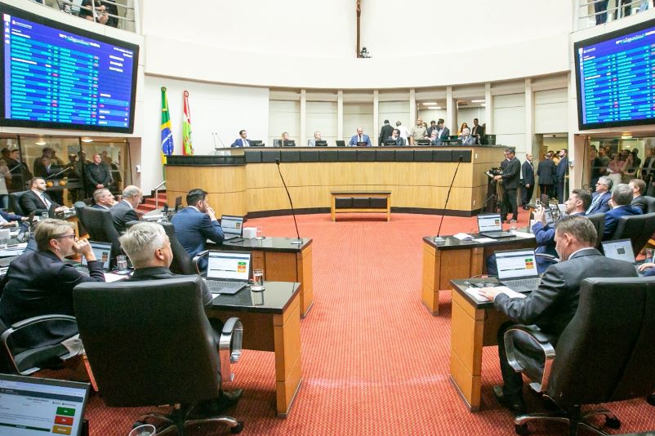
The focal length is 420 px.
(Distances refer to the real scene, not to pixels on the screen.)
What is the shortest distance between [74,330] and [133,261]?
2.96ft

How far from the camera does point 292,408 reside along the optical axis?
2.68 meters

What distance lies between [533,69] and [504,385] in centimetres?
935

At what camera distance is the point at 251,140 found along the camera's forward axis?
10558 mm

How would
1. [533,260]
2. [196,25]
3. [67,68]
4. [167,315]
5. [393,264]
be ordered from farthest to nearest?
[196,25] → [67,68] → [393,264] → [533,260] → [167,315]

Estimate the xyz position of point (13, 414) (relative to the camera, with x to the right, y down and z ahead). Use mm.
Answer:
(-957, 597, 1342)

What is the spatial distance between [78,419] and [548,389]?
1.94 metres

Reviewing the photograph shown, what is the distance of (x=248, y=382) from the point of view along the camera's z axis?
2996 mm

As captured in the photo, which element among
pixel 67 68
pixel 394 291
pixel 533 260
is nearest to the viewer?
pixel 533 260

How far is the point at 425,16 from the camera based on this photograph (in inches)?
459

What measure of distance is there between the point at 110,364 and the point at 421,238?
6258 mm

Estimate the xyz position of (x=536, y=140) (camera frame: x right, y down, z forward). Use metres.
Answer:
(5.47, -2.02, 10.80)

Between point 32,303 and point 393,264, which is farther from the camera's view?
point 393,264

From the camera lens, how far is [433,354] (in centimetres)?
335

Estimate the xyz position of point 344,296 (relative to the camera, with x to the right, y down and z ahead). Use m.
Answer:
(0.19, 0.86, 4.69)

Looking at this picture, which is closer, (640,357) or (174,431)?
(640,357)

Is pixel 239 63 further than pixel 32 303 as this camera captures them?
Yes

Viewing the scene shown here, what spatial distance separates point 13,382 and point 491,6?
40.1 feet

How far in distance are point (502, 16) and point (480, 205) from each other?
16.2ft

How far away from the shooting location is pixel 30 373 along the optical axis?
8.02ft

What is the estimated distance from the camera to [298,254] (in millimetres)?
4080

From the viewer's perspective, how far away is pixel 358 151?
10.6 meters

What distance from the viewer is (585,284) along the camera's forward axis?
1.71m
